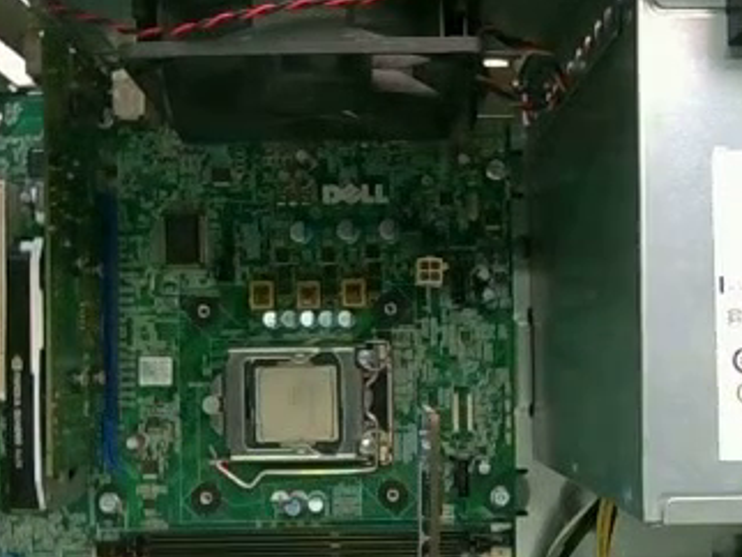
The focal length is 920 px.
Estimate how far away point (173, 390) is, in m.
0.368
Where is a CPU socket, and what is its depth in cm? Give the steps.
Position in the image: (300, 406)
Edge pixels: (222, 403), (390, 403)
Span in the image = 390 − 222 = 168 px
Physical span ≈ 6.7 cm
Distance = focal length × physical span ÷ span in the image = 920 × 6.7 ÷ 168 = 36.7 cm
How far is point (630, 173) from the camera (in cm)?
23.6
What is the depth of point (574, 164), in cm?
29.6
